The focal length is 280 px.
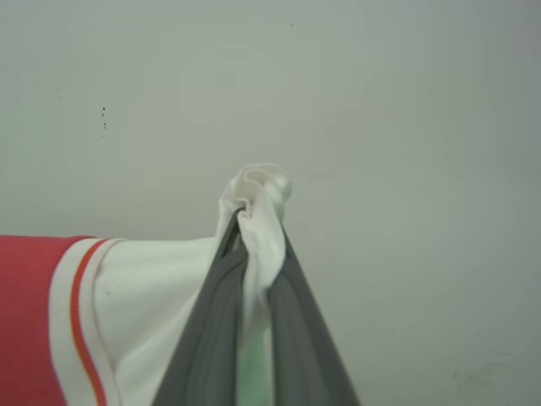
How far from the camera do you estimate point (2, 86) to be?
43.2cm

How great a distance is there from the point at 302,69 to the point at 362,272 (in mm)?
323

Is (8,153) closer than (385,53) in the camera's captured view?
No

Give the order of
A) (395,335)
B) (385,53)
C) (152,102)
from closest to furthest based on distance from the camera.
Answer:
(385,53)
(152,102)
(395,335)

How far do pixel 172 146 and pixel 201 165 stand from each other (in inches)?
2.24

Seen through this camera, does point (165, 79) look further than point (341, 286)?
No

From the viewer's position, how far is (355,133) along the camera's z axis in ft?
1.347

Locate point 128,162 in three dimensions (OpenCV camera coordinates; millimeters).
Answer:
(-236, -68, 441)

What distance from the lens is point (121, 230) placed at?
46.3cm

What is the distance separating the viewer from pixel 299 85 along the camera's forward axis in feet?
1.323

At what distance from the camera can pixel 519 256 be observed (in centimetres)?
42.6

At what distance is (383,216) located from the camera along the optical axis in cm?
42.9

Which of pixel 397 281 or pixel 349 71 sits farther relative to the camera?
pixel 397 281

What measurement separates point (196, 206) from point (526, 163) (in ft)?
1.613

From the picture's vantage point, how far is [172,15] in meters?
0.397

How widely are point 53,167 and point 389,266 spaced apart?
0.587 metres

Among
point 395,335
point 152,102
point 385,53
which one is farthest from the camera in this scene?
point 395,335

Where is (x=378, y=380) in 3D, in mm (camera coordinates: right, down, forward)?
(187, 307, 481)

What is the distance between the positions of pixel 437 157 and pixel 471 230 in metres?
0.123

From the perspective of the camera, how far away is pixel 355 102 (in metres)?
0.402

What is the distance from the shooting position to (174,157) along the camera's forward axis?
43.5 cm

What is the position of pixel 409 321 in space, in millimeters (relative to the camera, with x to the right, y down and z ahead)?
(226, 192, 457)

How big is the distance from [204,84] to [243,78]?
6.1 centimetres
